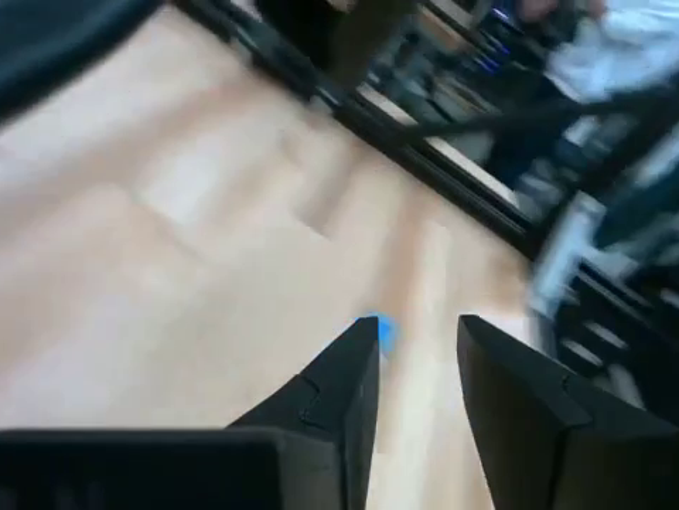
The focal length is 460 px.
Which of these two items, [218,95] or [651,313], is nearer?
[218,95]

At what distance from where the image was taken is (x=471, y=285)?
454 mm

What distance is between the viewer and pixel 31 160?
285mm

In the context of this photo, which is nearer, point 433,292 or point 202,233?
point 202,233

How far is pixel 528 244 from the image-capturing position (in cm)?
56.7

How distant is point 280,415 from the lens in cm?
6.2

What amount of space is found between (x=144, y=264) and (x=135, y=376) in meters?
0.073

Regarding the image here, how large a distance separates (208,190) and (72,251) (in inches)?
4.39

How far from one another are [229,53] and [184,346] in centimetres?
39.1

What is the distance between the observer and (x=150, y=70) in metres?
0.418

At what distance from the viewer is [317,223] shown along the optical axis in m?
0.389

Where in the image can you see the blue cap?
[385,330]

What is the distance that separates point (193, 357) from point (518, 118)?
41.7 centimetres

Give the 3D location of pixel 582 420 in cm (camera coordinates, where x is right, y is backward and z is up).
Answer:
(3.2, -5.7, -2.2)

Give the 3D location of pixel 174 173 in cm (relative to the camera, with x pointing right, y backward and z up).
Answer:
(-11.8, -34.2, 5.9)

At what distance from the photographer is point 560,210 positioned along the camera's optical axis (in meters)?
0.537

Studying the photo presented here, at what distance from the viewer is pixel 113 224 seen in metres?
0.283

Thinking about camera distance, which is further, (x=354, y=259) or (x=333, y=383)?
(x=354, y=259)
